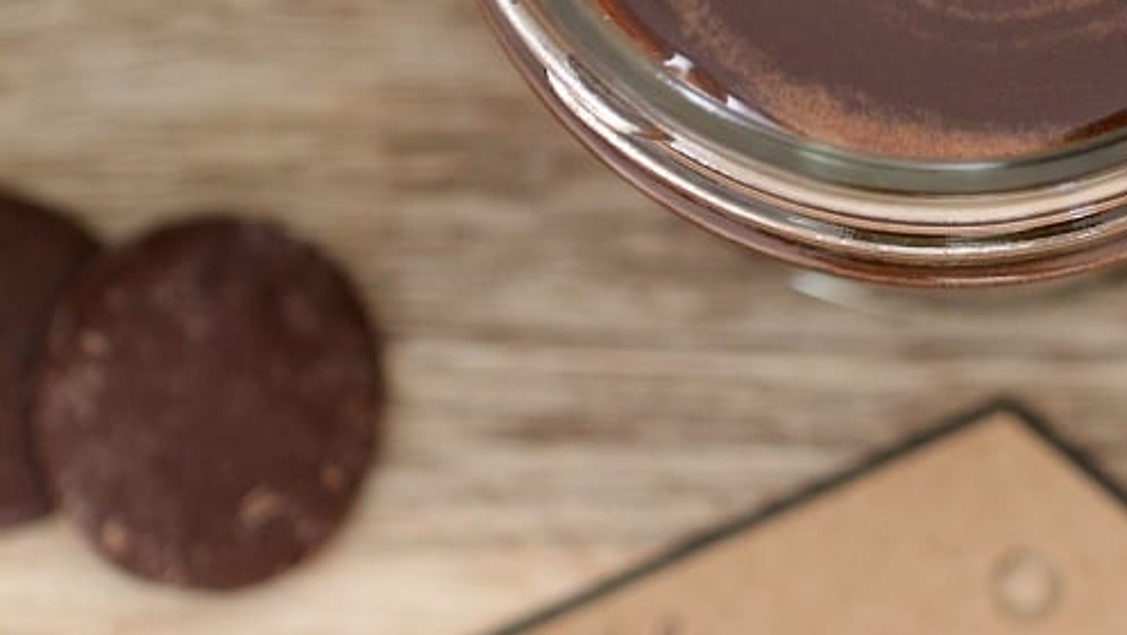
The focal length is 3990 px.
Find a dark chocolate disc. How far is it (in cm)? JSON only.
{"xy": [207, 402], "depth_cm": 32.9}
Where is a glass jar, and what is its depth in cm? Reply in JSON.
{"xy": [937, 193], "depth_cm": 28.0}
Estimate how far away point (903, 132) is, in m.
0.290
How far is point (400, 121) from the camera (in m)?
0.337
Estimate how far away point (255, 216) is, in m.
0.336
